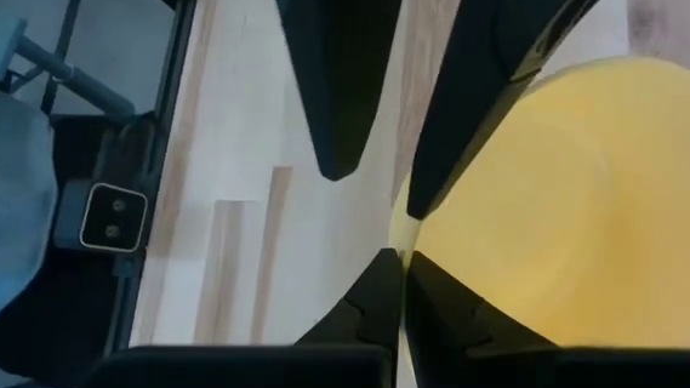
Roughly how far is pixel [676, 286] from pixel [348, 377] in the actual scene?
15.0 centimeters
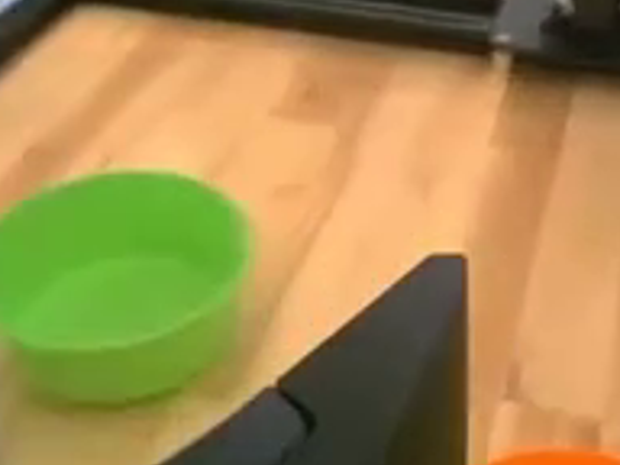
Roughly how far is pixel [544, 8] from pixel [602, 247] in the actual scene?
22.2 centimeters
